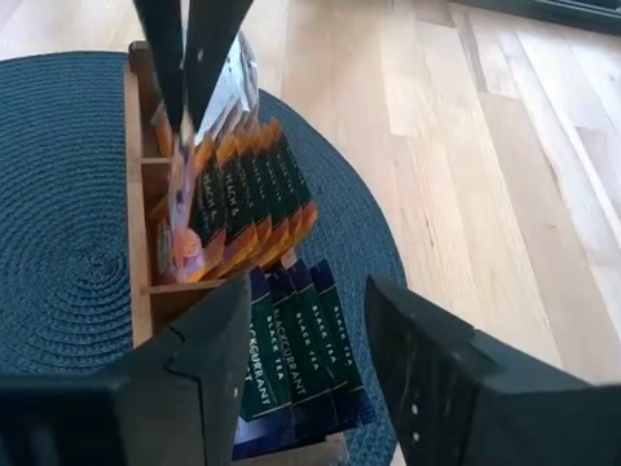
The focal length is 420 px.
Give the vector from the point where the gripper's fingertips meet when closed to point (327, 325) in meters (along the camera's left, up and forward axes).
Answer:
(-0.006, -0.019, 0.061)

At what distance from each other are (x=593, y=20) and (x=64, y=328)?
65.3 centimetres

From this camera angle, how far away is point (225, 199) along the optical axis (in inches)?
7.87

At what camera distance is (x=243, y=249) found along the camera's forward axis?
187 mm

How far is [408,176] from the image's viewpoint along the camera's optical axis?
33.5 cm

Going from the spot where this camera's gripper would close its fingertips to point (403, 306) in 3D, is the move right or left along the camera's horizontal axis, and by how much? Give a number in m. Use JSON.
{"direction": "right", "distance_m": 0.018}

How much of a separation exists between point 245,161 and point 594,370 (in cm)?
25.2

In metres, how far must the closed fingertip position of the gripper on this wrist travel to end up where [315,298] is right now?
0.067

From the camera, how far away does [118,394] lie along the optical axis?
0.034 meters

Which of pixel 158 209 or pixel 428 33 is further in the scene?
pixel 428 33

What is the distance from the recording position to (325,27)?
426 millimetres

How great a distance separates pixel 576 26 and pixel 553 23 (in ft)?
0.099

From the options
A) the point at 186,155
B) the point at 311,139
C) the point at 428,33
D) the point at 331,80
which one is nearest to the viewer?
the point at 186,155

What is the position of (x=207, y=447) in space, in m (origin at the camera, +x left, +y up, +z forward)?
(0.017, -0.034, 0.066)

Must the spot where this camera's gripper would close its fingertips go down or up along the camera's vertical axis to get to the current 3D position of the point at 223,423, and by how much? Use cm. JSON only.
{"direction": "down", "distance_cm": 1.7}

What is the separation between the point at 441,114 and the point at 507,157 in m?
0.067

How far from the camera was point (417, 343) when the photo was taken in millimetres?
79

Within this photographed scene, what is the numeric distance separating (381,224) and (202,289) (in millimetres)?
153

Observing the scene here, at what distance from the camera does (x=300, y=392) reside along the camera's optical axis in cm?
15.9

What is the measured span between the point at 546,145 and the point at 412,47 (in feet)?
0.530

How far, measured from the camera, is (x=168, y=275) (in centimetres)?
19.0

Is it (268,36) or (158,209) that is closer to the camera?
(158,209)

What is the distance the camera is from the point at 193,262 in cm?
19.1

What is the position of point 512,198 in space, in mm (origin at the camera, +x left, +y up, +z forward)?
(-159, 27, 347)

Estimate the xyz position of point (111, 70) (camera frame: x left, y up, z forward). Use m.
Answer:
(0.160, 0.131, 0.323)

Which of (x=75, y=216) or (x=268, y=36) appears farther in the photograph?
(x=268, y=36)

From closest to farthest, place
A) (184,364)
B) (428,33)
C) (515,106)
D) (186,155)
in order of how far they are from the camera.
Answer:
1. (184,364)
2. (186,155)
3. (515,106)
4. (428,33)
